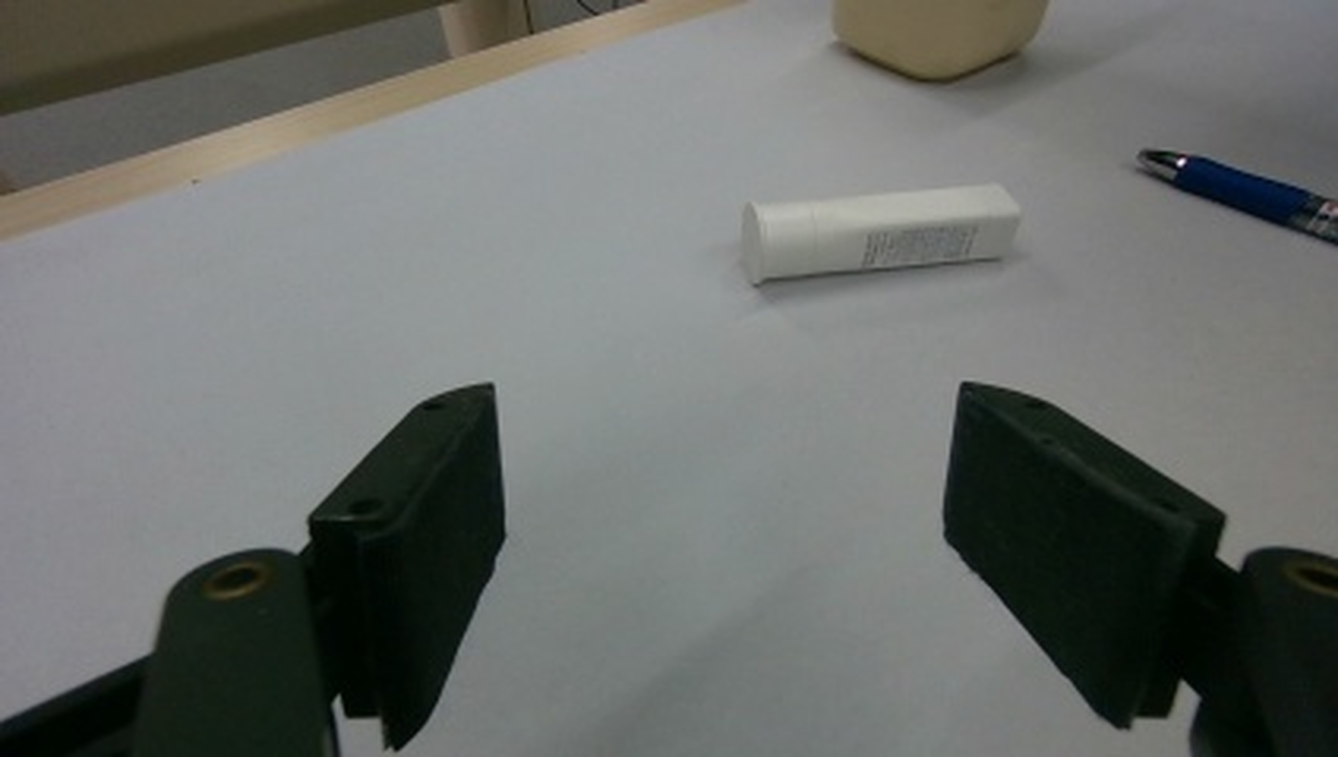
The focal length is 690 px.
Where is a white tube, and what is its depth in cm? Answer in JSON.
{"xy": [878, 231], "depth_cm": 22.1}
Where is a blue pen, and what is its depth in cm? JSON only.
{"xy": [1210, 181], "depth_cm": 25.3}
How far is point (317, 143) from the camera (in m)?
0.319
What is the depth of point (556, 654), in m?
0.151
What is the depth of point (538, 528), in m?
0.173
